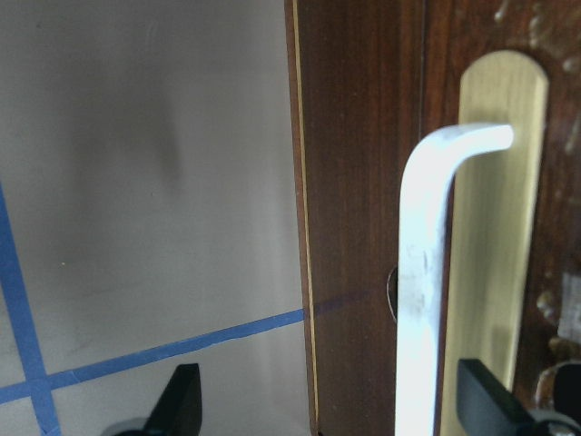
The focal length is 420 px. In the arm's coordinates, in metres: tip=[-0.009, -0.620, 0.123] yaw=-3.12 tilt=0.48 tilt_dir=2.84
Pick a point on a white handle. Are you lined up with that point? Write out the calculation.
White handle: at (422, 301)
Spot straight below the gripper: (225, 266)
Error right in the picture: about 0.018 m
Error up in the picture: about 0.038 m (measured parallel to the ground, though from here the point appears below the landing spot)
Picture right, in the arm's axes = (cos(yaw), sin(yaw)) = (cos(-3.12), sin(-3.12)) = (-1.000, -0.022)
Picture up, in the arm's axes = (-sin(yaw), cos(yaw)) = (0.022, -1.000)
Move = error right * picture right + error up * picture up = 0.018 * (-1.000, -0.022) + 0.038 * (0.022, -1.000) = (-0.017, -0.038) m
Goal = tip + move = (-0.009, -0.620) + (-0.017, -0.038) = (-0.026, -0.658) m
Length of the move = sqrt((-0.017)^2 + (-0.038)^2) = 0.042 m
Lined up (within 0.02 m)? 0.042 >= 0.02, so no
